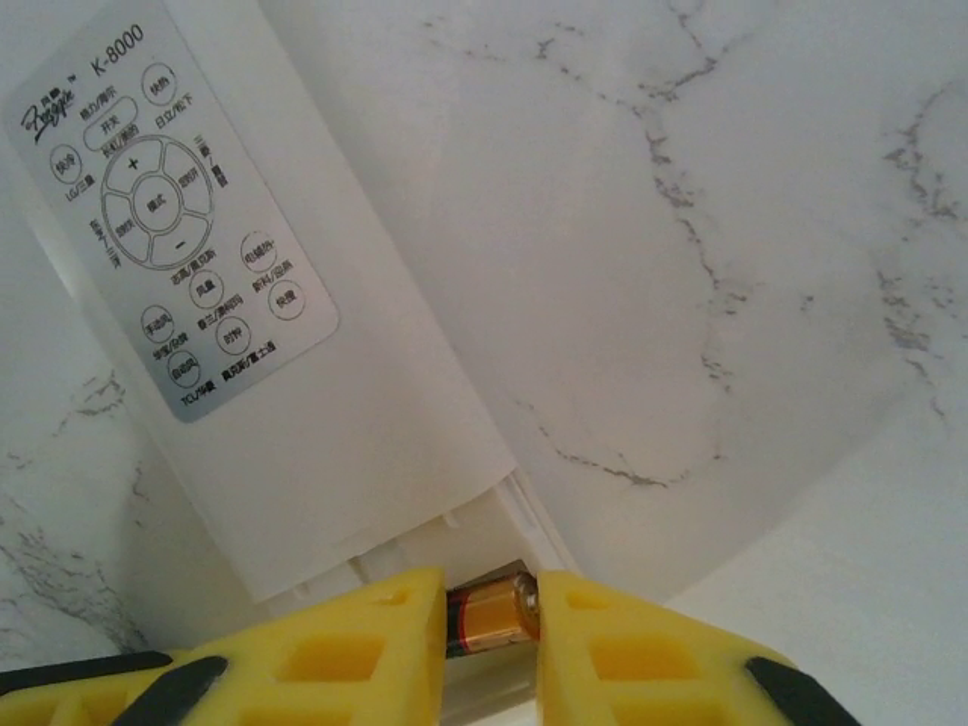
### Give the end-effector-frame move to the white remote control located at (304,380), all three parts.
Left by 0.029 m, up by 0.031 m, forward by 0.014 m

